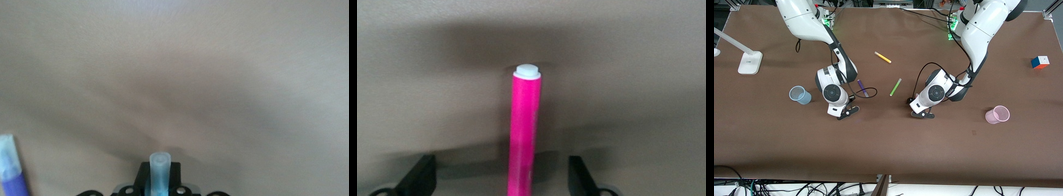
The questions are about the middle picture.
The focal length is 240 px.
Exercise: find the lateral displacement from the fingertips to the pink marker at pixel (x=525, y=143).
I'd say 1.5 cm to the right.
